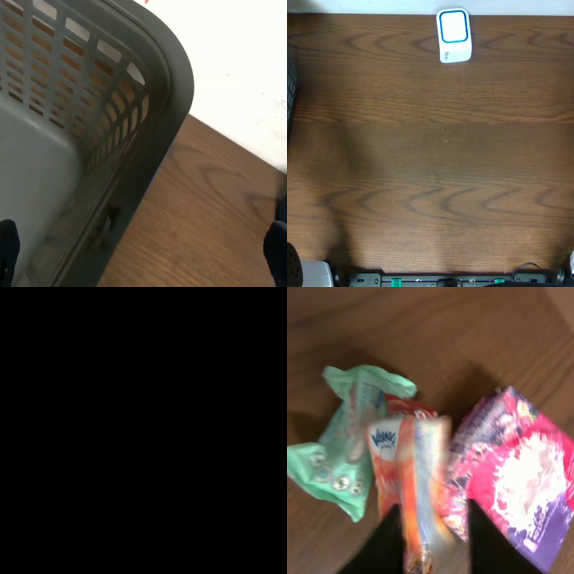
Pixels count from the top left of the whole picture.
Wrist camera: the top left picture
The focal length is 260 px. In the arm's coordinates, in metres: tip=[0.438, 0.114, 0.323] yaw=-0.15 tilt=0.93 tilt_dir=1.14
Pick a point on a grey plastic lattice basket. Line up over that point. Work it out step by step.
Grey plastic lattice basket: pixel (161, 72)
Where the gripper would land: (101, 243)
Offset right in the picture ≈ 0.040 m
Offset up in the picture ≈ 0.130 m
Picture right, in the arm's axes = (cos(yaw), sin(yaw)) = (cos(-0.15), sin(-0.15)) = (0.989, -0.149)
Picture up, in the arm's axes = (-sin(yaw), cos(yaw)) = (0.149, 0.989)
Move = offset right × picture right + offset up × picture up = 0.040 × (0.989, -0.149) + 0.130 × (0.149, 0.989) = (0.059, 0.123) m
Target = tip + move = (0.438, 0.114) + (0.059, 0.123) = (0.497, 0.237) m
Distance to move = √(0.059² + 0.123²) = 0.136 m
Lined up before the move (within 0.02 m)? 0.136 ≥ 0.02, so no
